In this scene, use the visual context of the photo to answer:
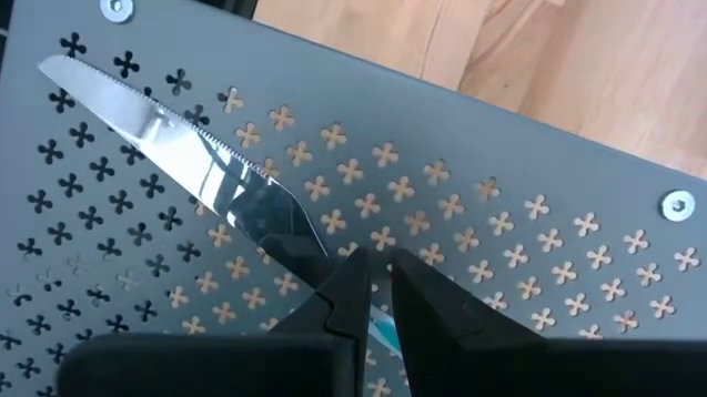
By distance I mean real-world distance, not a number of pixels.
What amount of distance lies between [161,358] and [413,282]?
5.8 centimetres

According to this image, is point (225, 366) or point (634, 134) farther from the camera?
point (634, 134)

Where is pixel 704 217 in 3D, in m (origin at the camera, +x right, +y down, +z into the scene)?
(0.114, 0.006, 0.117)

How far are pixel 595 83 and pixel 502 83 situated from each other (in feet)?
0.209

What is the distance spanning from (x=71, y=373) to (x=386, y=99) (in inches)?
3.88

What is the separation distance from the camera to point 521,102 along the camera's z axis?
9.83 inches

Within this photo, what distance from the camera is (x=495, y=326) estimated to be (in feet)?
0.201

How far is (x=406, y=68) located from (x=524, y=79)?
0.267 feet

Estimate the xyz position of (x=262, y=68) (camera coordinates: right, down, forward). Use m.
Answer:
(-0.028, -0.040, 0.111)

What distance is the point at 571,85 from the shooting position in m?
0.247

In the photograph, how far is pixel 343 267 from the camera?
89mm

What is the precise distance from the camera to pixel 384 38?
24.6cm

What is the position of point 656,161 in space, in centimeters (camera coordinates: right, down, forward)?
(21.4, -2.6, 25.3)

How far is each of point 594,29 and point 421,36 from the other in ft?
0.379

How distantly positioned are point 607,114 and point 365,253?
0.241 metres

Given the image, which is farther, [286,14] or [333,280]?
[286,14]

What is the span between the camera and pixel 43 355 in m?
0.119

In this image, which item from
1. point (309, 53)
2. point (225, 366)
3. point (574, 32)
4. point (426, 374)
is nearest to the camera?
point (225, 366)

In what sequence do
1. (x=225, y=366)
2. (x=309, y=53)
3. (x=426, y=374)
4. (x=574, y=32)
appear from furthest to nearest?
(x=574, y=32), (x=309, y=53), (x=426, y=374), (x=225, y=366)

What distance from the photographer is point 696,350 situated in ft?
0.110

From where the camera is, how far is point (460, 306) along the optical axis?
69 millimetres

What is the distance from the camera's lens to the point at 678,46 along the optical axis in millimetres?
241
